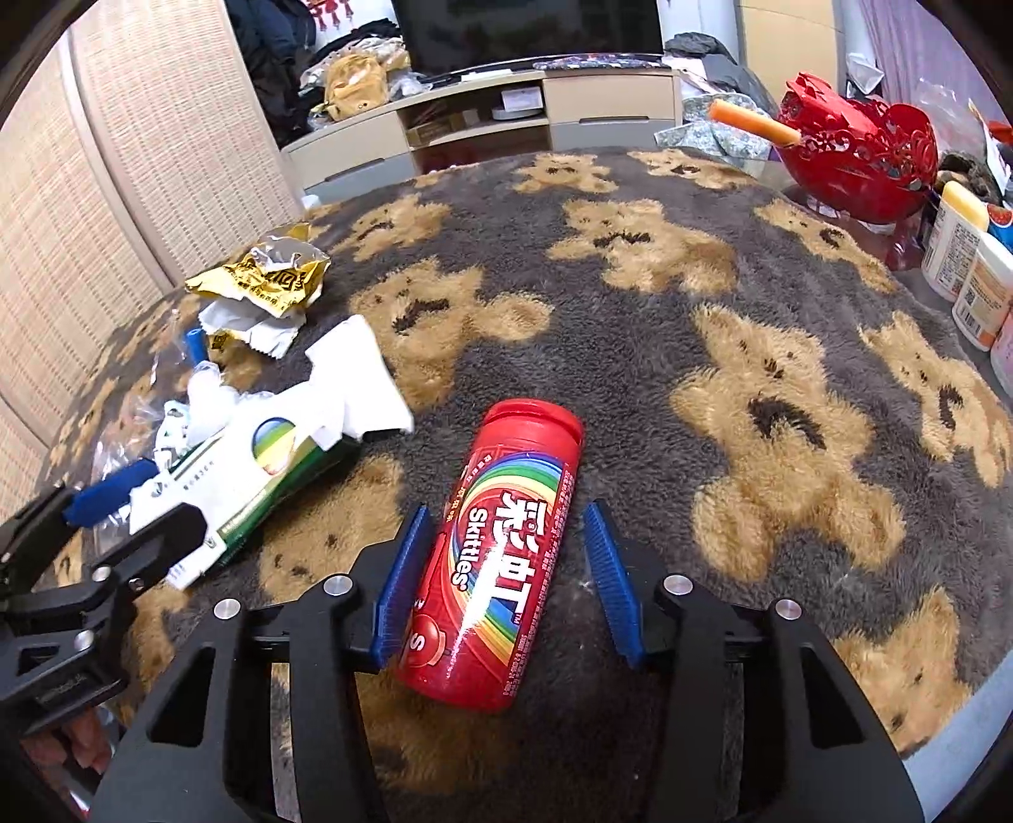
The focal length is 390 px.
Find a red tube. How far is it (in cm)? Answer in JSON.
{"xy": [480, 601], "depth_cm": 8.7}
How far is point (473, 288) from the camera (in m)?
0.21
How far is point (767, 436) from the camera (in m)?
0.12
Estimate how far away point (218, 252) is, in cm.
65.4
